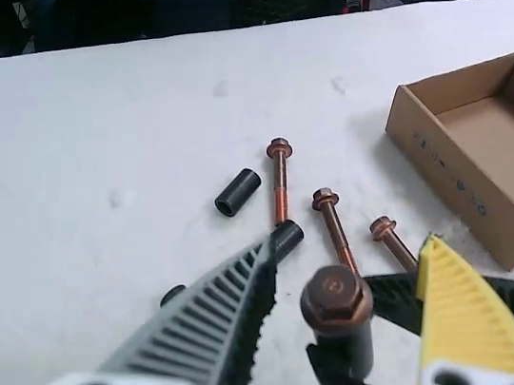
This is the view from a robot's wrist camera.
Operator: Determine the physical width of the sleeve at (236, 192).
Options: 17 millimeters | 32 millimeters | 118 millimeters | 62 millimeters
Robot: 17 millimeters
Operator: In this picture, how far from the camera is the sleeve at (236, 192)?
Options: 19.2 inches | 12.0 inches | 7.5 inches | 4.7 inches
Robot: 12.0 inches
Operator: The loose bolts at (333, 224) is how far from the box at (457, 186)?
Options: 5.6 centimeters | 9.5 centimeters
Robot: 9.5 centimeters
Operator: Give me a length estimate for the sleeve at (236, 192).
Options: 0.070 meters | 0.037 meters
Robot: 0.037 meters
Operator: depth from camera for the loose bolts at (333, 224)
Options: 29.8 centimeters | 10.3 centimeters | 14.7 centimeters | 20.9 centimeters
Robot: 29.8 centimeters
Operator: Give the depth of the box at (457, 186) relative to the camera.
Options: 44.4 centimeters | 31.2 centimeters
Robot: 31.2 centimeters
